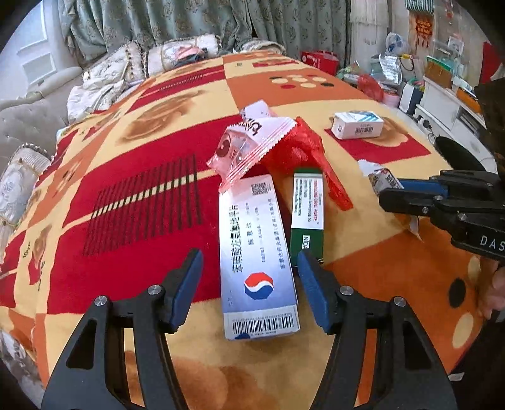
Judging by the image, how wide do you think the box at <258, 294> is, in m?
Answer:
0.046 m
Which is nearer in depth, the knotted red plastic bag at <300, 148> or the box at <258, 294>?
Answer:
the box
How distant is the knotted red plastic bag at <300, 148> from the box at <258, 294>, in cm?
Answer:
11.7 cm
